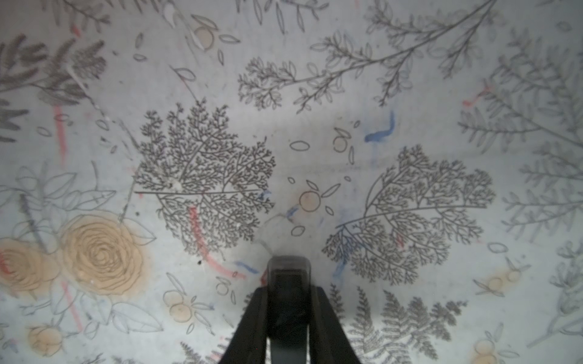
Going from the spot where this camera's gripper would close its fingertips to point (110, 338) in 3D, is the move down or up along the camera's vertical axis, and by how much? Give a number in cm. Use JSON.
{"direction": "down", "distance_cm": 2.3}

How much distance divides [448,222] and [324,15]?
0.095m

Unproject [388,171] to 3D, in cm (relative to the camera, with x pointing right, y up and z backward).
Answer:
(4.2, 0.4, -8.6)

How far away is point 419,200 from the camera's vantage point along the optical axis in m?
0.088

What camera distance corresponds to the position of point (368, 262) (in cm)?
9.4

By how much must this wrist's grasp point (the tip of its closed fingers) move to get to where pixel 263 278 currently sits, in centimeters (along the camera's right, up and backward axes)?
(-1.3, 0.8, -0.1)

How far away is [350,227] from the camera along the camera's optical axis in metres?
0.091

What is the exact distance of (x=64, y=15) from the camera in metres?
0.076

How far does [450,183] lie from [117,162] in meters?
0.142

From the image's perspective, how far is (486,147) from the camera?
0.084 m

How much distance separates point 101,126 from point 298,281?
10.0 centimetres

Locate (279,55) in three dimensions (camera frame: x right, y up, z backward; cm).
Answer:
(-0.3, 4.5, -7.8)

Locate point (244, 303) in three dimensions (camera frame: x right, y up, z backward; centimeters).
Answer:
(-2.1, -5.5, -9.9)

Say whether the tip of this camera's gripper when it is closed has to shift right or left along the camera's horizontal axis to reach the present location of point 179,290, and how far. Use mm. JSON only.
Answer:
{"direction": "left", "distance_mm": 52}

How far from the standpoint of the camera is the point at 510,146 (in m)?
0.084

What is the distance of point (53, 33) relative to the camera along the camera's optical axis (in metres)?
0.077

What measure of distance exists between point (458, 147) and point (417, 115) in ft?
0.072

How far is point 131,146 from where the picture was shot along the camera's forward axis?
85mm

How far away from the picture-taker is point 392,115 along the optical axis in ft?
0.269

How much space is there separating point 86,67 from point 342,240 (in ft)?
0.403

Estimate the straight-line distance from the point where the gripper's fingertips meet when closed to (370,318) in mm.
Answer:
42

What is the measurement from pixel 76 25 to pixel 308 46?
0.286 ft
